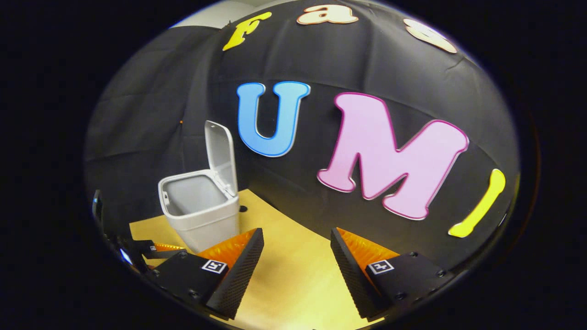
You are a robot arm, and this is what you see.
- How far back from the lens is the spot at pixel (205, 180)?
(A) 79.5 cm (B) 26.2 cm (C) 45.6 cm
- C
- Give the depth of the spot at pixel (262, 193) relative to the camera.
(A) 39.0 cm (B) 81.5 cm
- B
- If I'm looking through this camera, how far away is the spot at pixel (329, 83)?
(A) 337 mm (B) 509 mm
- A
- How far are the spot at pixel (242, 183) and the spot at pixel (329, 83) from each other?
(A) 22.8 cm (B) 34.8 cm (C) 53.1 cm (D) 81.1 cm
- D
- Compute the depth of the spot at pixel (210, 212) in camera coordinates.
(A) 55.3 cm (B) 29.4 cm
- B
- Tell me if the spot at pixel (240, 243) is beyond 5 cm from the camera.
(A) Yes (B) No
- A
